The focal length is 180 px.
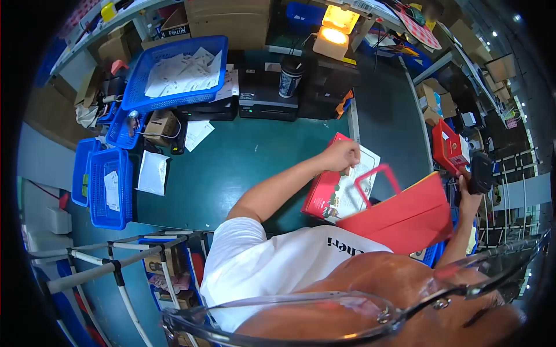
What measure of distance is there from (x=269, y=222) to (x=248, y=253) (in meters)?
0.482

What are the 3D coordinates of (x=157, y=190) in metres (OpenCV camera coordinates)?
(-0.580, 0.055, 0.610)

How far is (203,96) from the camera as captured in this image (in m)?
0.555

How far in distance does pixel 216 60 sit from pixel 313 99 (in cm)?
45.0

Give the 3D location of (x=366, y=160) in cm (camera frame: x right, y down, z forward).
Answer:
(31.0, -7.4, 69.9)

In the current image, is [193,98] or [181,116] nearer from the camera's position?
[193,98]

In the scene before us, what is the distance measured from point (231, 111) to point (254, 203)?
0.460 m

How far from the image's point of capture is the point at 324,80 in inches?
21.41

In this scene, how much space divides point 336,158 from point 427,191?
278 mm

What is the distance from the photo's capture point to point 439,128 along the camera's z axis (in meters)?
0.909

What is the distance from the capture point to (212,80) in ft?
1.761

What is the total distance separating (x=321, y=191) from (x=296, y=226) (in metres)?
0.163

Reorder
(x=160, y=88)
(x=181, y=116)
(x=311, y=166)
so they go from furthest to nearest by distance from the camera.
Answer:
(x=181, y=116)
(x=160, y=88)
(x=311, y=166)

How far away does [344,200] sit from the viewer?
25.73 inches

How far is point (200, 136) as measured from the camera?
2.297 feet

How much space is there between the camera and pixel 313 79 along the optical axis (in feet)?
1.798

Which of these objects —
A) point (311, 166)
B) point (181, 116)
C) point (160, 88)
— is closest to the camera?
point (311, 166)

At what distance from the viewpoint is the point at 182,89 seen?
52.4 centimetres

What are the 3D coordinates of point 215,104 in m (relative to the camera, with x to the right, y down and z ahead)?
(-0.312, -0.302, 0.639)

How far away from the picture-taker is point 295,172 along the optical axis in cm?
40.4

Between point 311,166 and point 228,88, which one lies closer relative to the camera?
point 311,166

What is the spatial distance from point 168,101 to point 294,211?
2.234 feet

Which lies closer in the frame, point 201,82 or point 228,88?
point 201,82
